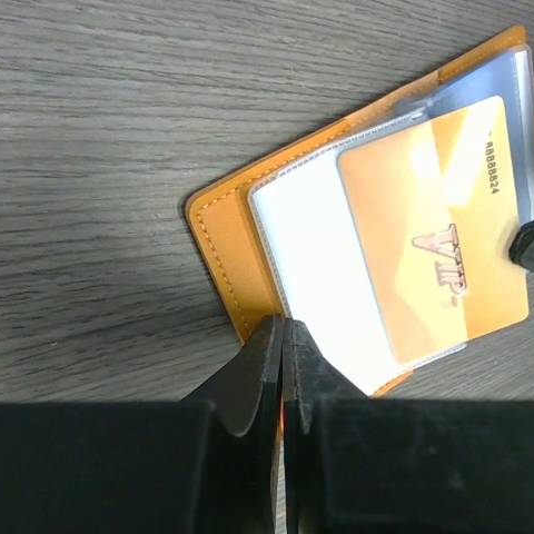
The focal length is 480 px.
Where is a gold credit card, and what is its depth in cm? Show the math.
Position in the image: (427, 178)
Edge pixels: (364, 255), (518, 210)
Span in the image = sqrt((518 - 364)^2 + (255 - 210)^2) = 160 px
Physical span: about 5.5 cm
Depth = focal length * physical span / span in the image = 480 * 5.5 / 160 = 16.5 cm
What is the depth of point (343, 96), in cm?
14.8
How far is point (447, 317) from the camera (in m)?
0.17
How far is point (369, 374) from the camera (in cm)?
17.4
